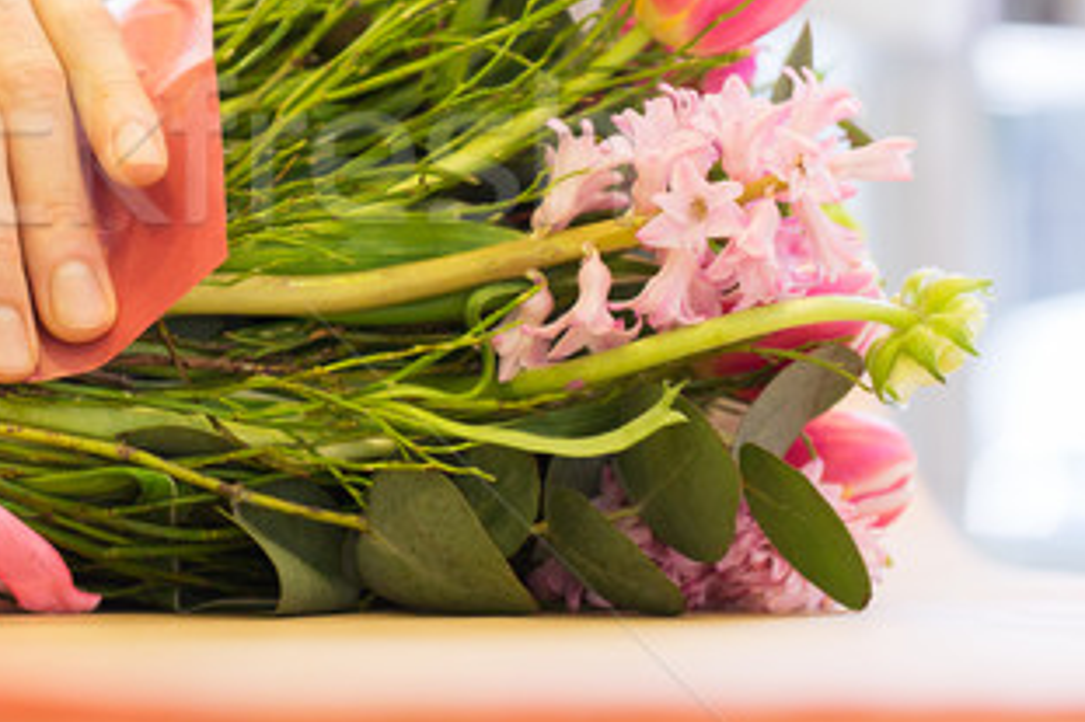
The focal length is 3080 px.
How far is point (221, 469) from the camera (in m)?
0.78
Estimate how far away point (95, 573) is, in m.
0.81
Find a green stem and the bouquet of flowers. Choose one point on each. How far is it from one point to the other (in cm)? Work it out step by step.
Green stem: at (402, 277), depth ≈ 78.7 cm
Bouquet of flowers: at (378, 284), depth ≈ 78.7 cm
Gap across the image ≈ 0.6 cm
Depth gap = 78.7 − 78.7 = 0.0 cm
Total distance = √(gap across the image² + depth gap²) = √(0.6² + 0.0²) = 0.6 cm
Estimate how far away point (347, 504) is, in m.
0.79
